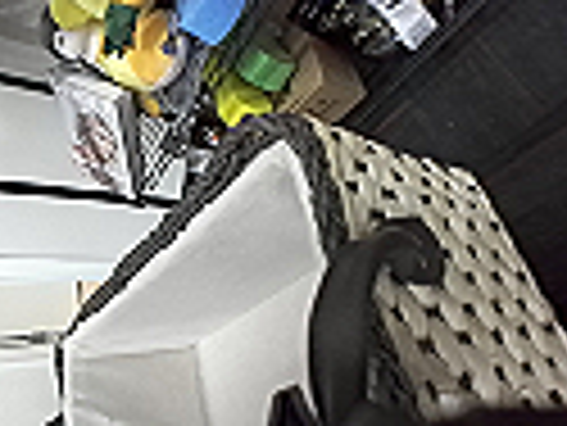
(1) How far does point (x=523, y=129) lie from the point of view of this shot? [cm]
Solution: 85.8
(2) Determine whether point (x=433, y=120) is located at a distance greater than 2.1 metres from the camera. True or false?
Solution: false
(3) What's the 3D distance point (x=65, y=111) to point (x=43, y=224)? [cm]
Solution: 89.2
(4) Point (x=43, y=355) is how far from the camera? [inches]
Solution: 106.5
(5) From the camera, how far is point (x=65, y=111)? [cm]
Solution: 79.5
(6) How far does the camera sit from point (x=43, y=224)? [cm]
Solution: 149.1
